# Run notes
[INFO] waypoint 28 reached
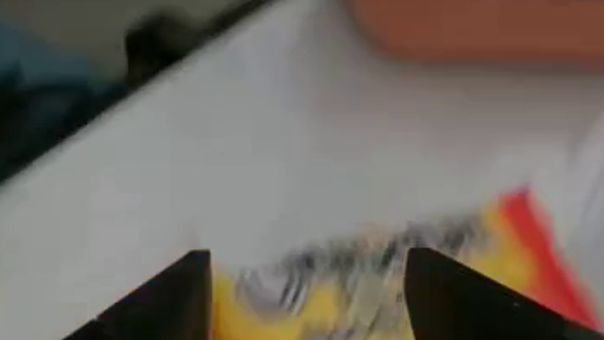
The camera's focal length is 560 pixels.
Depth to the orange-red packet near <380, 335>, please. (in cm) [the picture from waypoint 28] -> 16.5
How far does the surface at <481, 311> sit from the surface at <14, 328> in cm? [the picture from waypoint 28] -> 15.9
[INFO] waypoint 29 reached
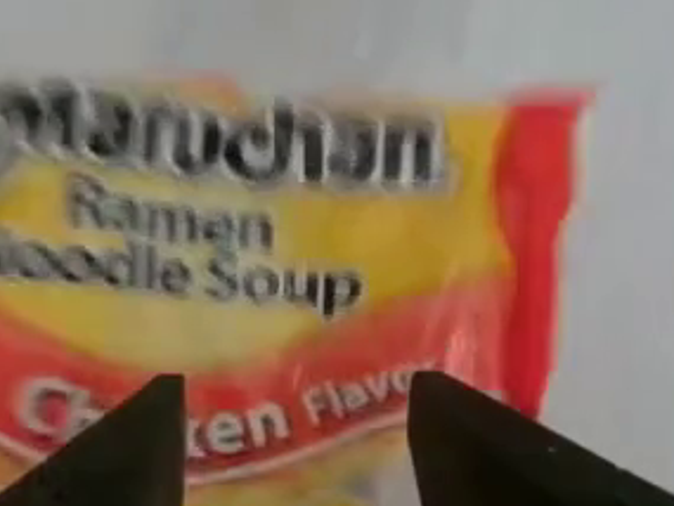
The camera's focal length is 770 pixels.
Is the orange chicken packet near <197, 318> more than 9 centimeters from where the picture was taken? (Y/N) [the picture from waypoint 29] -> Y.
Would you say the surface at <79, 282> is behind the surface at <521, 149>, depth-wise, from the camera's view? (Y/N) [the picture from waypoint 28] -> N.
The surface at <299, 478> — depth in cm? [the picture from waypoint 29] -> 13.8
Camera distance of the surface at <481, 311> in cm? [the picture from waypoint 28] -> 7.9
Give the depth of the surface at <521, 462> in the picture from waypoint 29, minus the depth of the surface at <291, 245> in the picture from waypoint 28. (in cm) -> -14.1
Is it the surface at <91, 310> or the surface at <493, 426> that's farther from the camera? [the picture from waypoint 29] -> surface at <91, 310>
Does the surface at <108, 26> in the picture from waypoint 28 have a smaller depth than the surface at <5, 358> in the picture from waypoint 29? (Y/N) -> N.
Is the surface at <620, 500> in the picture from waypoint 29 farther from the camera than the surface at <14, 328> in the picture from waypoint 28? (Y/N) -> N.
